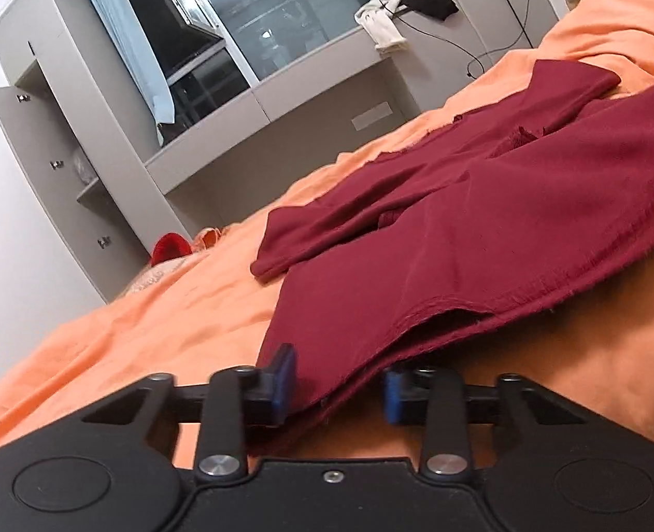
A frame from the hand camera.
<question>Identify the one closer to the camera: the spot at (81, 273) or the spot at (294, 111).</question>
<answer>The spot at (81, 273).</answer>
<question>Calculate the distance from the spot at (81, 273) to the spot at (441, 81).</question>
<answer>Around 2.11 meters.</answer>
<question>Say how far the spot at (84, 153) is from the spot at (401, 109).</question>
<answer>Around 1.90 meters.</answer>
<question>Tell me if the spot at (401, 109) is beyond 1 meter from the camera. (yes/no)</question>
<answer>Yes.</answer>
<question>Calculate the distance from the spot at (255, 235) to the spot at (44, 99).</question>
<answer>Around 2.43 meters.</answer>
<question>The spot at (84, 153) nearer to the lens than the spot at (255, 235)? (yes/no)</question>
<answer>No.</answer>
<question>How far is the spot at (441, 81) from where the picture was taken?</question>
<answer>Around 1.71 meters.</answer>
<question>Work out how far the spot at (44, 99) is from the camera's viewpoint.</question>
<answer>Around 1.90 meters.</answer>
